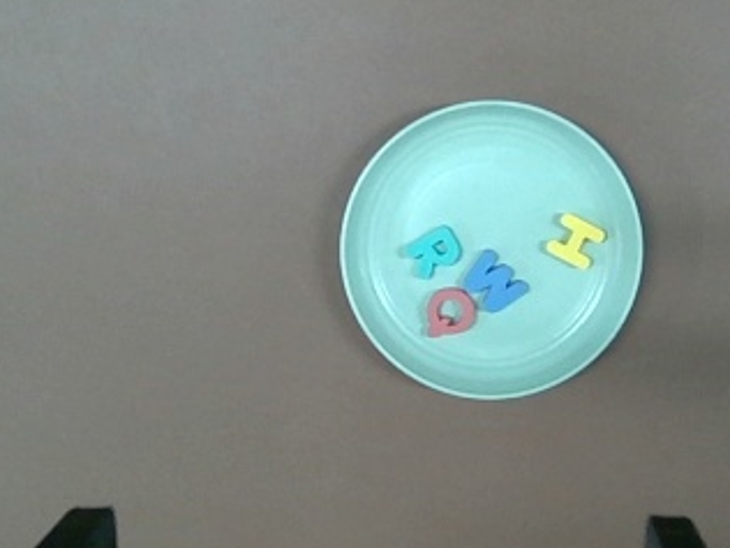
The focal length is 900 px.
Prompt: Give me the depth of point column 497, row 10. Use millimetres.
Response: 587 mm, roughly.

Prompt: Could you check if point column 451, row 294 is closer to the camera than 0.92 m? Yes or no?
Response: yes

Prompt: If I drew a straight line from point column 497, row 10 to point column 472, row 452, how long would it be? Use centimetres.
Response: roughly 30.8 cm

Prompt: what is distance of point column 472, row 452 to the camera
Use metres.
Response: Close to 0.641 m.

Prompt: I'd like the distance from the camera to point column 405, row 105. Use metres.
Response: The depth is 0.603 m.

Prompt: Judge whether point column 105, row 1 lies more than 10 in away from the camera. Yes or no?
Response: yes

